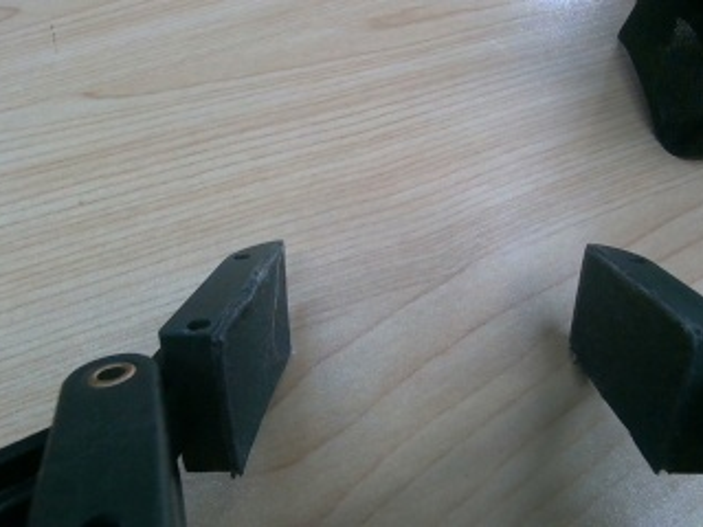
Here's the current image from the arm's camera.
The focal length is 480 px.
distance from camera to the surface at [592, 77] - 139 millimeters
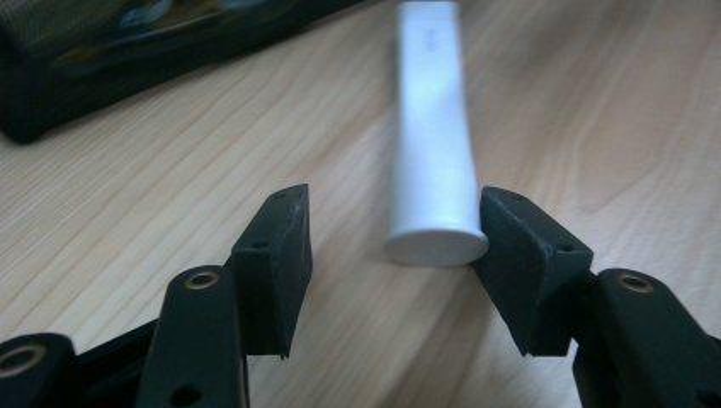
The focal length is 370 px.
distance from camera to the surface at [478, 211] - 88 millimeters
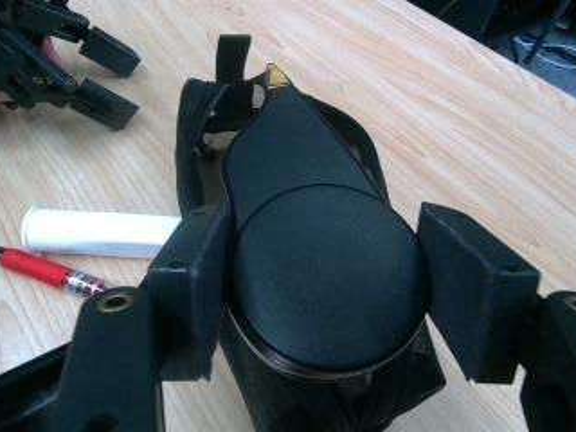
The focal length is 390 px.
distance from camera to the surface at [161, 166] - 268 millimeters
